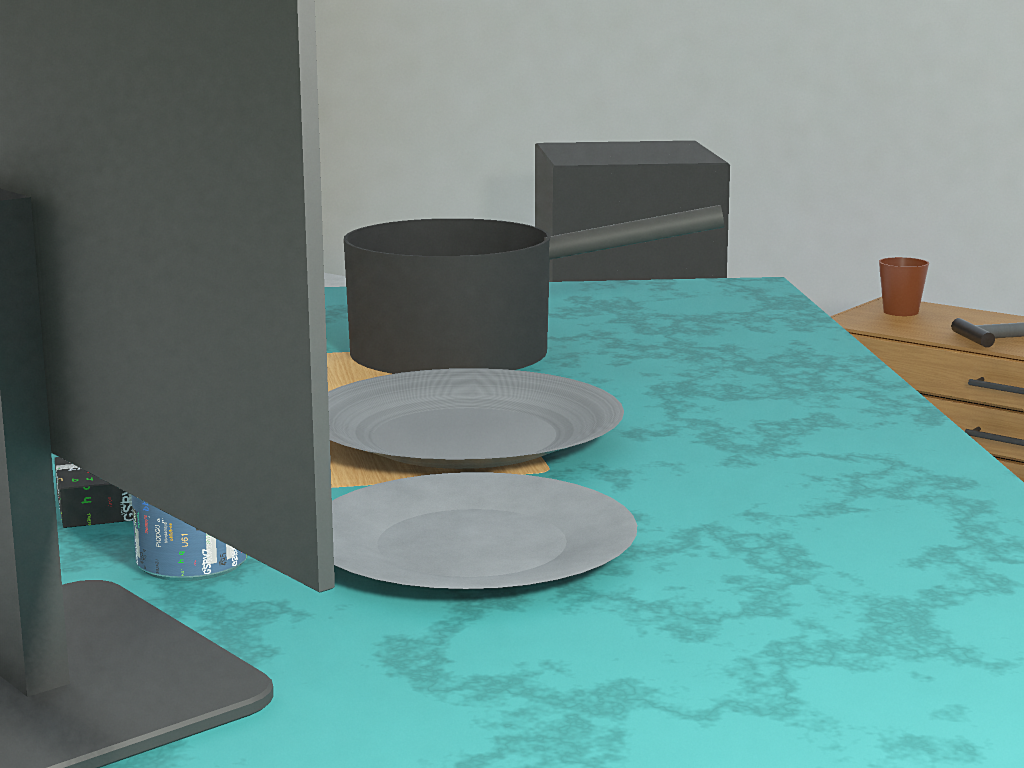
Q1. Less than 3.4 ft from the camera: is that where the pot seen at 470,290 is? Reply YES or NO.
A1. NO

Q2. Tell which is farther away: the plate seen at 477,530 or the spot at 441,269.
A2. The spot at 441,269

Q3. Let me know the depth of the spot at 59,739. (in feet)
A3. 2.9 ft

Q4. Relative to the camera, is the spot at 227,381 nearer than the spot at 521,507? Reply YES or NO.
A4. YES

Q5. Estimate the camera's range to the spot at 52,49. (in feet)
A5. 2.7 ft

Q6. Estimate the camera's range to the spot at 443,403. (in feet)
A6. 4.8 ft

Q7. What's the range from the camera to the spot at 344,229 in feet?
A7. 18.4 ft

